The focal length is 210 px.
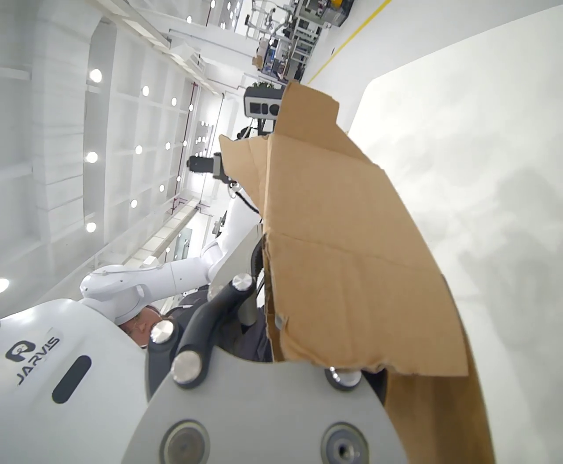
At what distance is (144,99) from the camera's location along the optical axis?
5.217m

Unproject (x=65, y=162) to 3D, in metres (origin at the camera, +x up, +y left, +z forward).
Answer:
(1.109, 3.959, 3.762)

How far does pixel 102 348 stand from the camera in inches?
12.83

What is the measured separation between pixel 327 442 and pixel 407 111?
0.508 m

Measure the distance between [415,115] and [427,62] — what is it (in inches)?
4.16

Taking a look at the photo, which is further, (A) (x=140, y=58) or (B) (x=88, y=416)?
(A) (x=140, y=58)

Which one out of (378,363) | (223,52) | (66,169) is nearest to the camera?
(378,363)

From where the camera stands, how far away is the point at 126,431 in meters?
0.273

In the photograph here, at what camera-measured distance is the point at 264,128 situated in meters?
0.361

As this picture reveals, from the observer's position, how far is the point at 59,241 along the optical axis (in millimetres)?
3921

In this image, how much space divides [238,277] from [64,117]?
17.764 feet

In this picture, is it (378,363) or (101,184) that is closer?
(378,363)

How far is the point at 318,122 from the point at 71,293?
6122 millimetres

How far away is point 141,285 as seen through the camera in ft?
1.596

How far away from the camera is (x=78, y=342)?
0.301 m

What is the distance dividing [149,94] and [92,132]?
77.44 inches

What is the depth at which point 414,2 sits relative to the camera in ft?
4.721

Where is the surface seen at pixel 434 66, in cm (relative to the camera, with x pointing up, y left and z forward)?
(27.6, -28.7, 34.1)

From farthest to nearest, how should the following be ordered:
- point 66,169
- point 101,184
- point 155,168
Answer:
point 155,168
point 101,184
point 66,169

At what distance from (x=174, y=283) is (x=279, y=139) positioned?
0.489m

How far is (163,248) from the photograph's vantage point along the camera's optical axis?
19.829ft

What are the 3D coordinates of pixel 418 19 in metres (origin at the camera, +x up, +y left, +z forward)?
(1.468, -1.063, 1.363)

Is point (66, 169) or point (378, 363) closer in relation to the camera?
point (378, 363)
